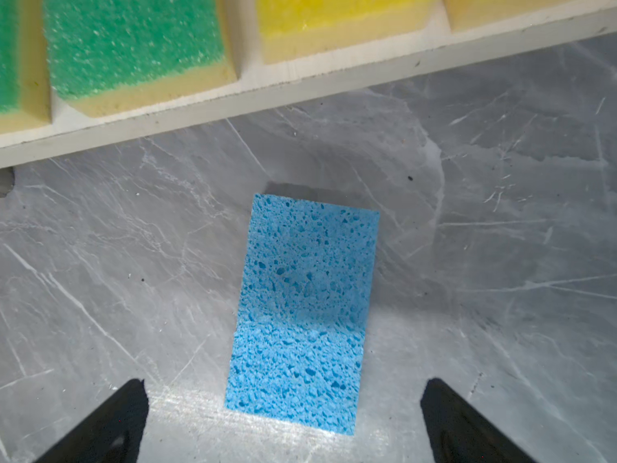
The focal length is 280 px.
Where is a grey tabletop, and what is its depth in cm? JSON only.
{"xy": [34, 296], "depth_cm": 19.2}
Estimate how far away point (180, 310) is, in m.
0.182
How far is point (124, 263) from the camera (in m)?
0.188
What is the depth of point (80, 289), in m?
0.189
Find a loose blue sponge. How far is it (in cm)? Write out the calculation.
Pixel: (304, 314)
Edges: (239, 305), (366, 323)
Span in pixels = √((366 − 239)² + (323 − 305)²) = 128 px
True span ≈ 7.5 cm
Distance = focal length × true span ÷ span in pixels = 280 × 7.5 ÷ 128 = 16.4 cm
